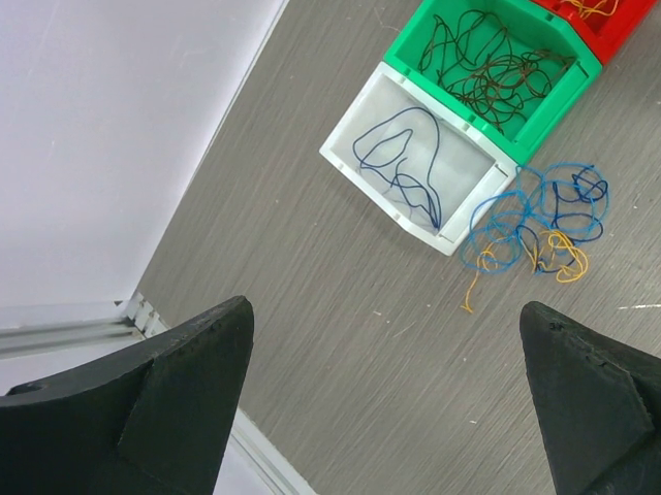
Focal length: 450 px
With the camera turning rightward, would whatever is at the centre of the current view leave the shot later or earlier than the red plastic bin at 603,31?
earlier

For someone facing the lens head-on, which arm, left or right, could reach the red plastic bin at 603,31 without crossing their body?
left

